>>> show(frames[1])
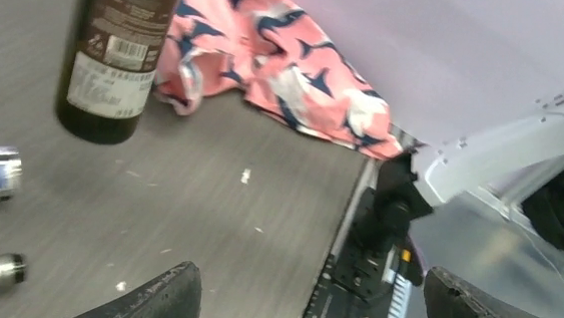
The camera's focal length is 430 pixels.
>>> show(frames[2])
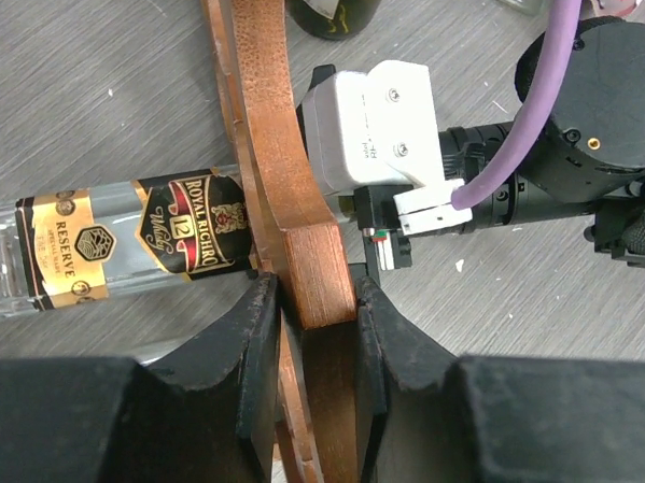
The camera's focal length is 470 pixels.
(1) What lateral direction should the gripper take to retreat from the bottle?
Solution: right
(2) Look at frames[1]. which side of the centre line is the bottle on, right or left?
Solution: left
